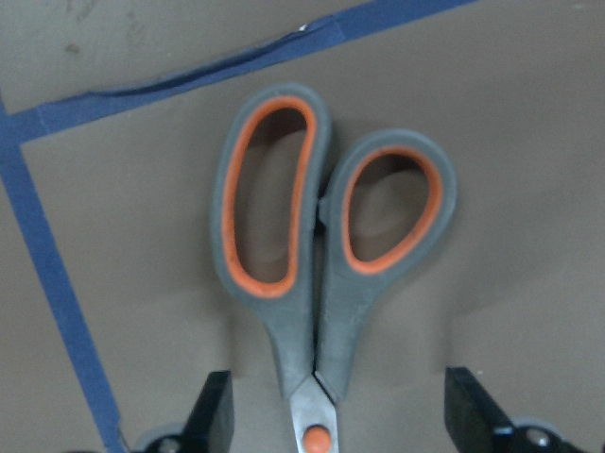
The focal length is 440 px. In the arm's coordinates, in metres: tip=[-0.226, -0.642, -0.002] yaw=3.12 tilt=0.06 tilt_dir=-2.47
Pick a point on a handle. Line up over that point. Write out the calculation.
Handle: pixel (282, 304)
Spot straight below the gripper: (337, 385)
Offset right in the image ≈ -0.019 m
Offset up in the image ≈ 0.034 m
Image right, in the arm's axes = (cos(yaw), sin(yaw)) = (cos(3.12), sin(3.12)) = (-1.000, 0.022)
Image up, in the arm's axes = (-sin(yaw), cos(yaw)) = (-0.022, -1.000)
Move = offset right * image right + offset up * image up = -0.019 * (-1.000, 0.022) + 0.034 * (-0.022, -1.000) = (0.018, -0.034) m
Goal = tip + move = (-0.226, -0.642) + (0.018, -0.034) = (-0.208, -0.676) m
Length of the move = sqrt(0.018^2 + (-0.034)^2) = 0.038 m
Lined up already (within 0.02 m)? 0.038 >= 0.02, so no
